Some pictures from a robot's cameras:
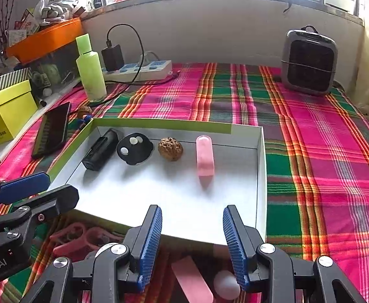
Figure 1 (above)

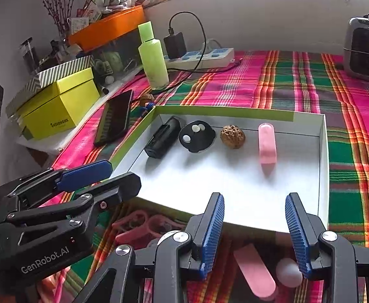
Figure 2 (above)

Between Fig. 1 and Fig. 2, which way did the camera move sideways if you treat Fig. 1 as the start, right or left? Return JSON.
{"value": "left"}
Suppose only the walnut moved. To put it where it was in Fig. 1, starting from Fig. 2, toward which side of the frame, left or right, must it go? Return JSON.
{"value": "left"}
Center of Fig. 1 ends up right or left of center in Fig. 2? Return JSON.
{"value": "right"}
